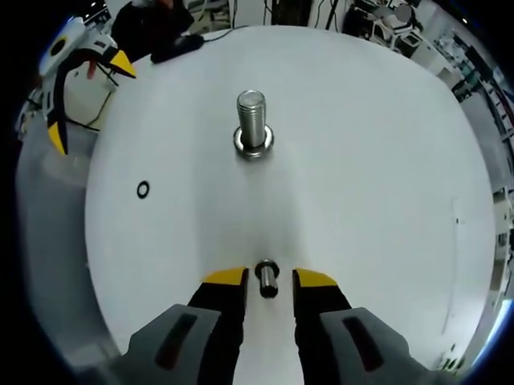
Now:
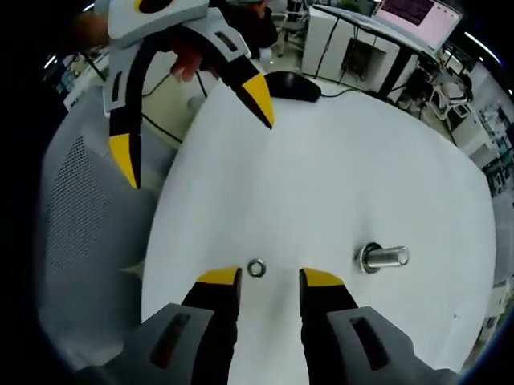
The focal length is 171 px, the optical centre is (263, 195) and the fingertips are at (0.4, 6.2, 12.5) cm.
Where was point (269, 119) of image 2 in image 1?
[134, 75]
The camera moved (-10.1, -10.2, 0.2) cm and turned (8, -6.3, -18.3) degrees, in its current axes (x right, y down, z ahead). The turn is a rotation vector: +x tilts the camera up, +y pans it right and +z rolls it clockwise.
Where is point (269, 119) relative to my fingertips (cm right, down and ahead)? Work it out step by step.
In image 1: (134, 75)
Lens distortion: too large to triangulate
Depth by eye: about 13.9 cm
Right of the camera: about 0.5 cm
Down from the camera: about -6.7 cm
Offset = (right, down, depth) - fingertips = (0.5, -6.7, 13.9) - (0.4, 6.2, 12.5) = (0.1, -12.9, 1.4) cm
Between the fingers? no
